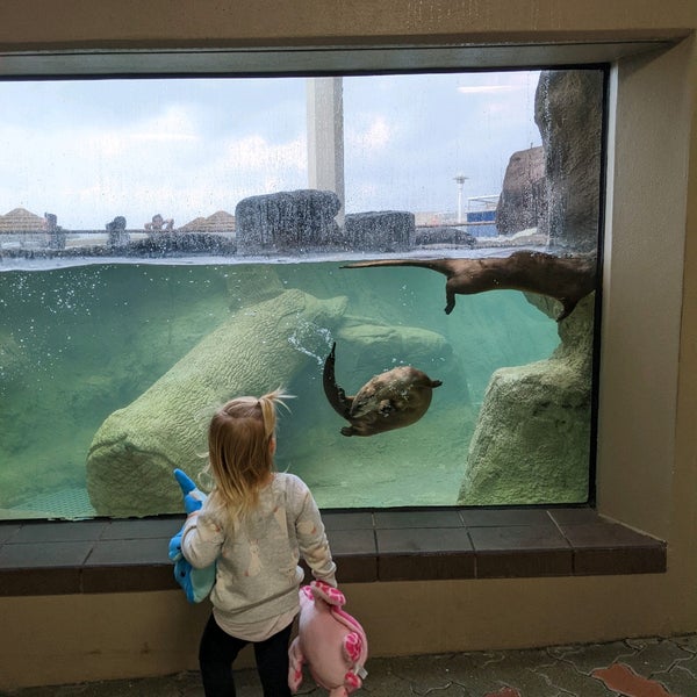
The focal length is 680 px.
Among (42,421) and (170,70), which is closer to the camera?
(170,70)

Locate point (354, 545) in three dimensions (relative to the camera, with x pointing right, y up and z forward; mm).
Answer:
(25, -784, 2688)

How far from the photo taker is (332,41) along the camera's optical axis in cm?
235

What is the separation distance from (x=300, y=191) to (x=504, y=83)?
3.16 feet

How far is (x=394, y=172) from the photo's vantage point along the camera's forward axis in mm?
2881

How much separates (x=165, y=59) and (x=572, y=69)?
163cm

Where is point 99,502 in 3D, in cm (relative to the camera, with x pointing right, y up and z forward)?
(-114, -70, 309)

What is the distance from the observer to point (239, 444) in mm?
1797

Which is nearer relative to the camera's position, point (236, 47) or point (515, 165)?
point (236, 47)

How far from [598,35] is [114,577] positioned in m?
2.63

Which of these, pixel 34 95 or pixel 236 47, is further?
pixel 34 95

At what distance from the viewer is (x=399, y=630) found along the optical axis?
2.65 meters

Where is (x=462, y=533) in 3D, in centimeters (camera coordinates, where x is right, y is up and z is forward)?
(47, -76, 277)

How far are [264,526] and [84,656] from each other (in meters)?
1.26

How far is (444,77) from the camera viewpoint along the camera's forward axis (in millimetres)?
2807

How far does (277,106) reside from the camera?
285cm

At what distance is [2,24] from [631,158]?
2340 millimetres

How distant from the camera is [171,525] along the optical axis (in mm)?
2928

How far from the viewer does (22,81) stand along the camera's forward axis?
283cm

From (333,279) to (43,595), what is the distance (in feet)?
5.65

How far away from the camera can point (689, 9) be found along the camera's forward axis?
232 centimetres
